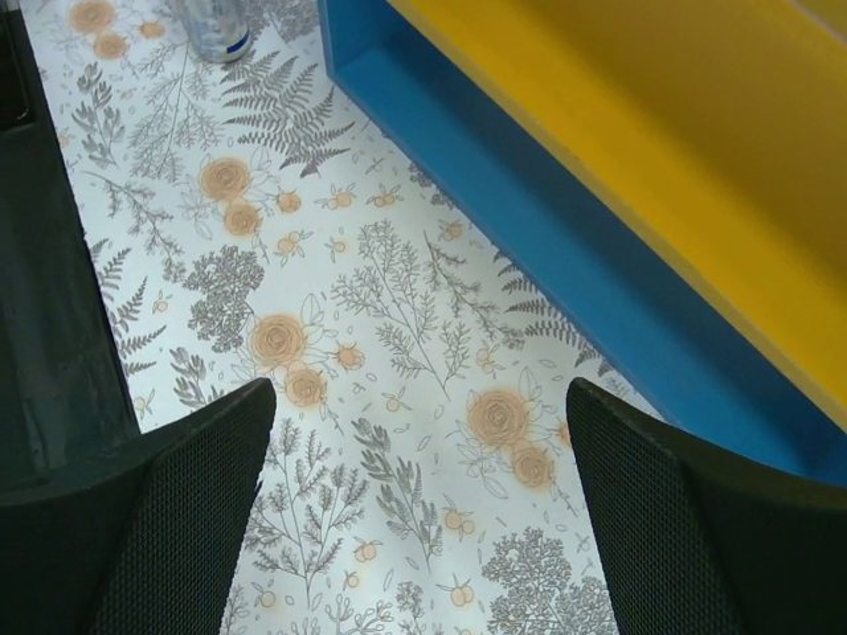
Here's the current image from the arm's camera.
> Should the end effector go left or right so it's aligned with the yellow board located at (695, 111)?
right
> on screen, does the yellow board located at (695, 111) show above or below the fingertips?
above
